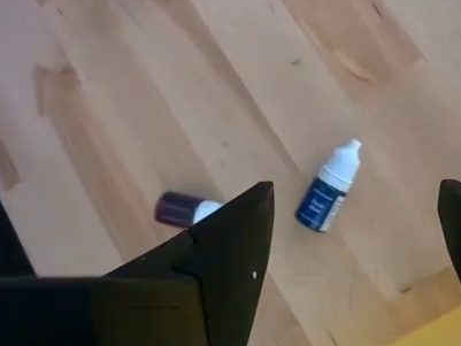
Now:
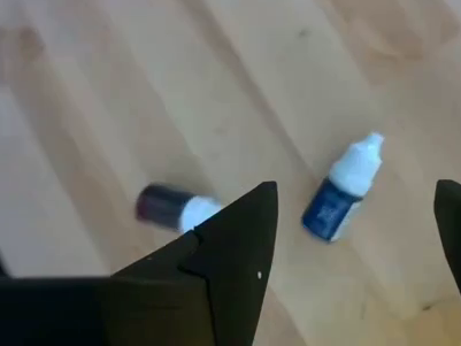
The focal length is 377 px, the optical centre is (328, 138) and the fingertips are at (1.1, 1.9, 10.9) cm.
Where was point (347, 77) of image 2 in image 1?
[331, 95]
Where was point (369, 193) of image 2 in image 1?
[351, 189]
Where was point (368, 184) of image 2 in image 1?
[350, 181]
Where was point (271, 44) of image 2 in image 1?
[269, 71]
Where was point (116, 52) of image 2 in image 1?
[140, 83]
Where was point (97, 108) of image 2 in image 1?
[122, 130]
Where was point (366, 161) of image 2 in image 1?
[347, 162]
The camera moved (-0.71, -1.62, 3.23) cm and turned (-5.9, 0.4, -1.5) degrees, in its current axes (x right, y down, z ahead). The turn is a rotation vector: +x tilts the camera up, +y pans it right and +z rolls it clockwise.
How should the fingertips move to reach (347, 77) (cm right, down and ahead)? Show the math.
In image 1: (331, 95)
Lens distortion: small
Corrected for the turn = (331, 95) rotated by (5.9, -0.4, 1.5) degrees = (330, 55)
Disparity in y = 55 - 77 = -22 px
Pixels from centre = 55 - 138 = -83 px
Depth = (focal length * move down - pixels from centre * move ahead) / disparity = (377 * (-1.62) - (-83) * 3.23) / (-22) = (-610.74 - (-268.09)) / (-22) = -342.65 / (-22) = 15.6 cm
Right of the camera = (x - centre x) * depth / focal length = (347 - 328) * 15.6 / 377 = 0.8 cm
Down from the camera = (y - centre y) * depth / focal length = (77 - 138) * 15.6 / 377 = -2.5 cm
Offset = (right, down, depth) - fingertips = (0.8, -2.5, 15.6) - (1.1, 1.9, 10.9) = (-0.3, -4.4, 4.7) cm
Would the fingertips close on that exact spot? no
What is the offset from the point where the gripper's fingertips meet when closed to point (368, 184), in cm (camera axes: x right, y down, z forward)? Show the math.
In image 1: (350, 181)
Lens distortion: small
Corrected for the turn = (350, 181) rotated by (5.9, -0.4, 1.5) degrees = (347, 143)
Disparity in y = 143 - 184 = -41 px
Pixels from centre = 143 - 138 = 5 px
Depth = (focal length * move down - pixels from centre * move ahead) / disparity = (377 * (-1.62) - 5 * 3.23) / (-41) = (-610.74 - 16.15) / (-41) = -626.89 / (-41) = 15.3 cm
Right of the camera = (x - centre x) * depth / focal length = (368 - 328) * 15.3 / 377 = 1.6 cm
Down from the camera = (y - centre y) * depth / focal length = (184 - 138) * 15.3 / 377 = 1.9 cm
Offset = (right, down, depth) - fingertips = (1.6, 1.9, 15.3) - (1.1, 1.9, 10.9) = (0.5, 0.0, 4.4) cm
Would the fingertips close on that exact spot? no
